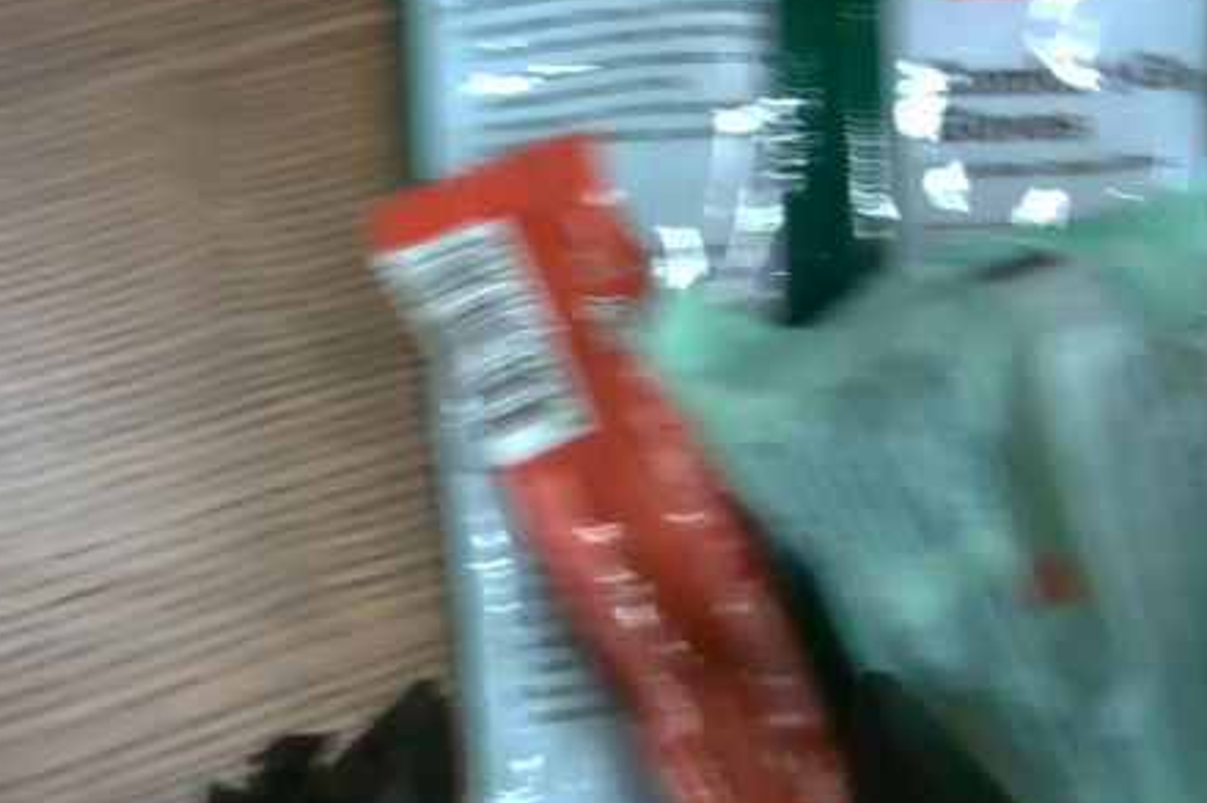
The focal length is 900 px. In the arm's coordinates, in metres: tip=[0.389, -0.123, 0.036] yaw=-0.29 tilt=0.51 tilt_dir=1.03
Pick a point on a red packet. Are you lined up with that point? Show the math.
Red packet: at (510, 270)
Going straight down, the gripper lands at: (632, 674)
Gap right in the image ≈ -0.016 m
Gap up in the image ≈ 0.051 m
Image right, in the arm's axes = (cos(yaw), sin(yaw)) = (cos(-0.29), sin(-0.29)) = (0.958, -0.286)
Image up, in the arm's axes = (-sin(yaw), cos(yaw)) = (0.286, 0.958)
Move = gap right · image right + gap up · image up = -0.016 · (0.958, -0.286) + 0.051 · (0.286, 0.958) = (-0.001, 0.053) m
Goal = tip + move = (0.389, -0.123) + (-0.001, 0.053) = (0.388, -0.070) m
Distance to move = √((-0.001)² + 0.053²) = 0.053 m
Lined up (within 0.02 m)? 0.053 ≥ 0.02, so no
